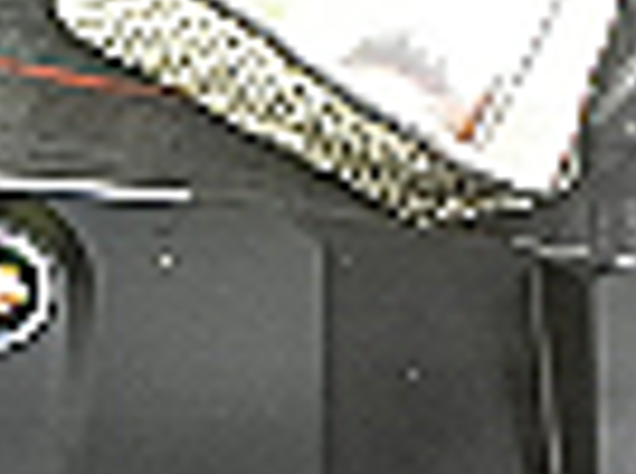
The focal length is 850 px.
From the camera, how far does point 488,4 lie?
0.739 m

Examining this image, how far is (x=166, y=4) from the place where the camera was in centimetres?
58.4

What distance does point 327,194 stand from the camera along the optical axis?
2.550 ft

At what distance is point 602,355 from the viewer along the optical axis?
542 mm

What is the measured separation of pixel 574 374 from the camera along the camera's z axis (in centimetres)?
54.9

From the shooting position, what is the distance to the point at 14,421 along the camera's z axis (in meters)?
0.379

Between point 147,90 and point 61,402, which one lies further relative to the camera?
point 147,90

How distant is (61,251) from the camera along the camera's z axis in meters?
0.406

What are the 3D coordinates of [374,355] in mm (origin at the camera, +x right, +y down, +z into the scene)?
(35, 73, 517)

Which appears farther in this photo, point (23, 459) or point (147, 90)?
point (147, 90)

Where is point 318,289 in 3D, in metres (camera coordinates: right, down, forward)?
(0.000, 0.029, 0.466)

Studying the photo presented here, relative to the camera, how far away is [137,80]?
70.8cm

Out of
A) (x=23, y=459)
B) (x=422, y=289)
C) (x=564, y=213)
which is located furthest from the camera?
(x=564, y=213)

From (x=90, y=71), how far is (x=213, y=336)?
341mm

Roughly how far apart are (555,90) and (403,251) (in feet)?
0.794

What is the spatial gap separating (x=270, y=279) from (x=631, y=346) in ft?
0.831

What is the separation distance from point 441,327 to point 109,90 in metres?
0.339

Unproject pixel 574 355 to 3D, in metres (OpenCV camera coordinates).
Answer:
(0.166, 0.078, 0.552)

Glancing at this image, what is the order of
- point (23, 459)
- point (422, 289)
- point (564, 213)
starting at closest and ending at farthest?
point (23, 459), point (422, 289), point (564, 213)

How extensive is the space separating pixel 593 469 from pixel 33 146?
47.0 centimetres

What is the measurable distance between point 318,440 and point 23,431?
152 millimetres

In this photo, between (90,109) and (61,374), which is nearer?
(61,374)

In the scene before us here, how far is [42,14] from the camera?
0.678 metres
